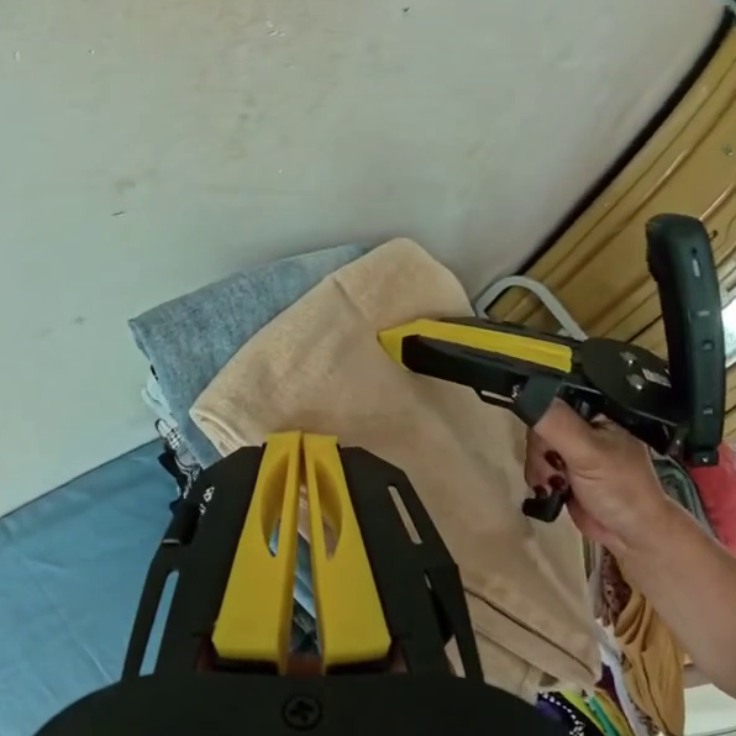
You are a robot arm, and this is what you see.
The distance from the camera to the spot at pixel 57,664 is 0.249 m.
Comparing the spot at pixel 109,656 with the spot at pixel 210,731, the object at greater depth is the spot at pixel 109,656.
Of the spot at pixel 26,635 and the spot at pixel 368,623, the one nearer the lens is the spot at pixel 368,623.
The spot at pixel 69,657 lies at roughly 0.271 m from the camera.
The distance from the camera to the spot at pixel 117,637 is 0.338 m.
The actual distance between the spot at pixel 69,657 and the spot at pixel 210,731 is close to 0.631 m.
